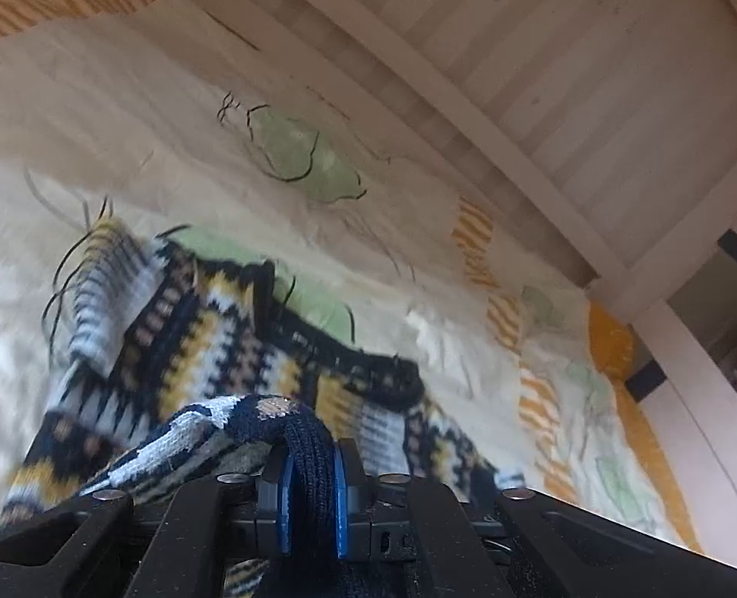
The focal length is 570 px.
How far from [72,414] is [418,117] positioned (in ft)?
3.622

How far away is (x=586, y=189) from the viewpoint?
1.342 meters

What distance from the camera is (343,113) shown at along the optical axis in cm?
114.8

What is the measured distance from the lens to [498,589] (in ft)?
0.216

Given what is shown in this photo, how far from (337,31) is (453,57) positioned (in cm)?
25.5

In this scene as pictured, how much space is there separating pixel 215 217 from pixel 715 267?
1.390 metres

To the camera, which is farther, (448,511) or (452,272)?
(452,272)

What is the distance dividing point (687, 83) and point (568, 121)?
36.4cm

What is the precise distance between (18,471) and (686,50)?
152.1 centimetres

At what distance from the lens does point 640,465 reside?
0.912 meters

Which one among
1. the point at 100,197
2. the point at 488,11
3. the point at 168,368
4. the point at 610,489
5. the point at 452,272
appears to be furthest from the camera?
the point at 488,11

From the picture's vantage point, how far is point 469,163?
128.1 cm

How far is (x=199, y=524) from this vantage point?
0.264ft

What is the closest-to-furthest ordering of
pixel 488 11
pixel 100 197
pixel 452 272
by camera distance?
1. pixel 100 197
2. pixel 452 272
3. pixel 488 11

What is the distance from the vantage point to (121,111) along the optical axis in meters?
0.513

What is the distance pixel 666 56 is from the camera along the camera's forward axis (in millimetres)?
1168

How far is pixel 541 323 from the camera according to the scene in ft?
3.602

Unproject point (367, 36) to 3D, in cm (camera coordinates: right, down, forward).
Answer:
(0.6, -54.5, 108.9)

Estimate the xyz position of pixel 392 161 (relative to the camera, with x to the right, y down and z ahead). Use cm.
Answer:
(5.1, -28.3, 114.8)

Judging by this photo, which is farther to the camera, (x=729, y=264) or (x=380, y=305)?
(x=729, y=264)

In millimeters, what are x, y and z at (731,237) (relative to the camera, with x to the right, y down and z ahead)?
(928, -165, 1229)

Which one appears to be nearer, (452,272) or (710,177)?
(452,272)

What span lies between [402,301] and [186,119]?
0.337 metres
